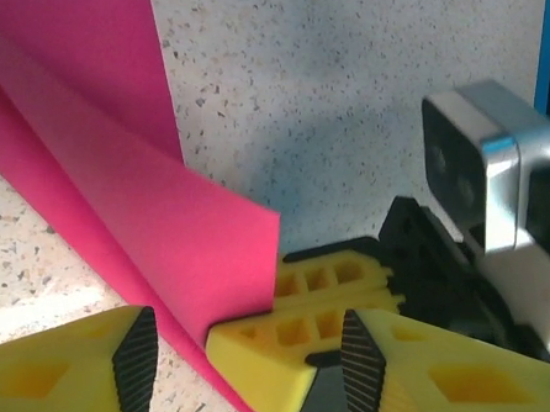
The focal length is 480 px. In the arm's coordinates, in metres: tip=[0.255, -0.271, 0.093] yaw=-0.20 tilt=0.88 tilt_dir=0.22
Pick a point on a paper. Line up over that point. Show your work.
Paper: at (47, 74)
Where the gripper would land: (54, 237)
Offset right in the picture ≈ -0.005 m
Offset up in the picture ≈ 0.050 m
Picture right, in the arm's axes = (cos(yaw), sin(yaw)) = (cos(-0.20), sin(-0.20)) = (0.980, -0.199)
Picture up, in the arm's axes = (-sin(yaw), cos(yaw)) = (0.199, 0.980)
Move = offset right × picture right + offset up × picture up = -0.005 × (0.980, -0.199) + 0.050 × (0.199, 0.980) = (0.005, 0.050) m
New position = tip + move = (0.255, -0.271) + (0.005, 0.050) = (0.260, -0.221) m
Distance to move = √(0.005² + 0.050²) = 0.050 m
Lined up before the move (within 0.02 m)? 0.050 ≥ 0.02, so no
